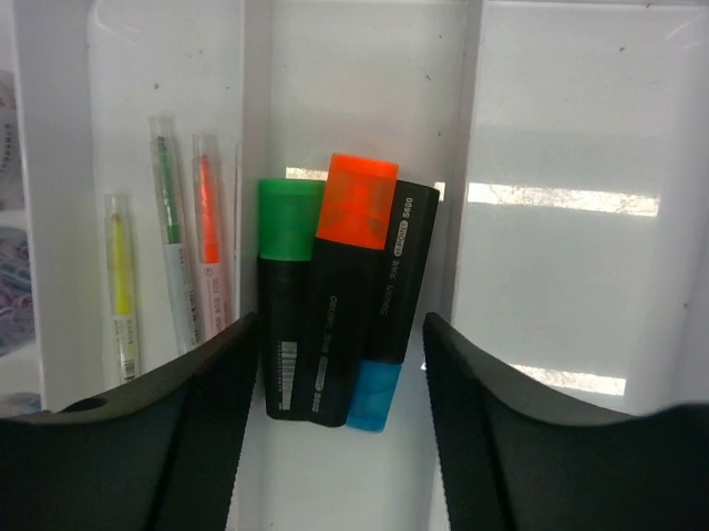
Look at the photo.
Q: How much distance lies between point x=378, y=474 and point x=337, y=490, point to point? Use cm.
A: approx. 2.2 cm
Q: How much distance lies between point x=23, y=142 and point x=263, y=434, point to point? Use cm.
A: approx. 15.5 cm
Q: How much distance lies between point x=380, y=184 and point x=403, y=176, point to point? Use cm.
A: approx. 2.2 cm
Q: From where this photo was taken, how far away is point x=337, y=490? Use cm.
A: approx. 20.7 cm
